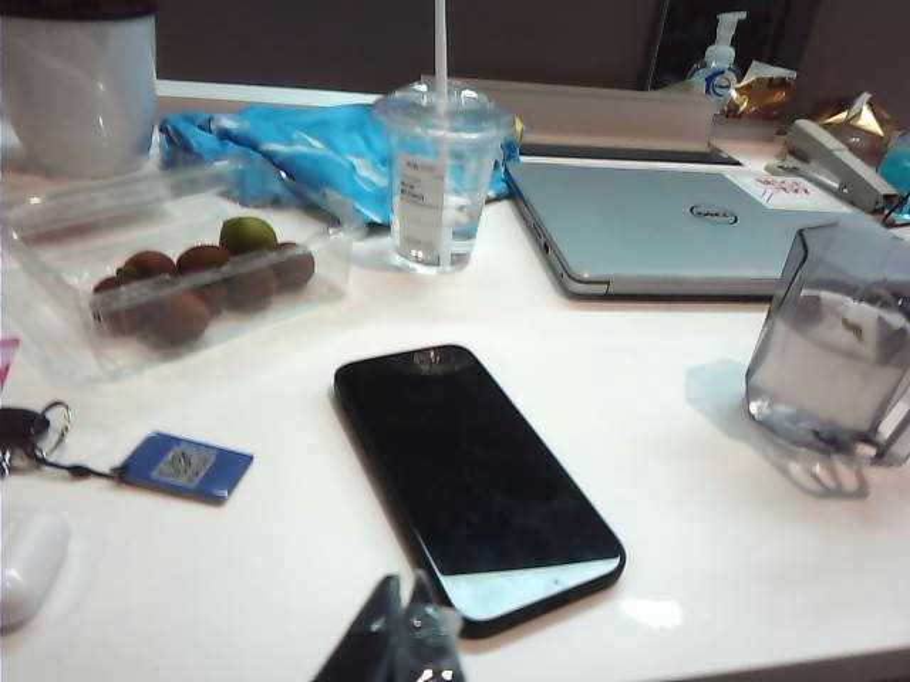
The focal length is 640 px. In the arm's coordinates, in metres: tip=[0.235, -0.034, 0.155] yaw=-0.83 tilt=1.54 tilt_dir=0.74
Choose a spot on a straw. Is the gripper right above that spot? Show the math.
Straw: pixel (441, 57)
Going straight down, the gripper lands: below the image
Gap right in the image ≈ -0.015 m
Gap up in the image ≈ 0.418 m
Image right, in the arm's axes = (cos(yaw), sin(yaw)) = (cos(-0.83), sin(-0.83)) = (0.675, -0.738)
Image up, in the arm's axes = (-sin(yaw), cos(yaw)) = (0.738, 0.675)
Move = gap right × image right + gap up × image up = -0.015 × (0.675, -0.738) + 0.418 × (0.738, 0.675) = (0.298, 0.293) m
Target = tip + move = (0.235, -0.034) + (0.298, 0.293) = (0.533, 0.259) m
Distance to move = √(0.298² + 0.293²) = 0.418 m
Lined up (within 0.02 m)? 0.418 ≥ 0.02, so no
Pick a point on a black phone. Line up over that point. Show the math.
Black phone: pixel (477, 476)
Going straight down, the gripper lands: below the image
Gap right in the image ≈ 0.022 m
Gap up in the image ≈ 0.156 m
Image right, in the arm's axes = (cos(yaw), sin(yaw)) = (cos(-0.83), sin(-0.83)) = (0.675, -0.738)
Image up, in the arm's axes = (-sin(yaw), cos(yaw)) = (0.738, 0.675)
Move = gap right × image right + gap up × image up = 0.022 × (0.675, -0.738) + 0.156 × (0.738, 0.675) = (0.130, 0.089) m
Target = tip + move = (0.235, -0.034) + (0.130, 0.089) = (0.365, 0.055) m
Distance to move = √(0.130² + 0.089²) = 0.158 m
Already lined up (within 0.02 m)? 0.158 ≥ 0.02, so no
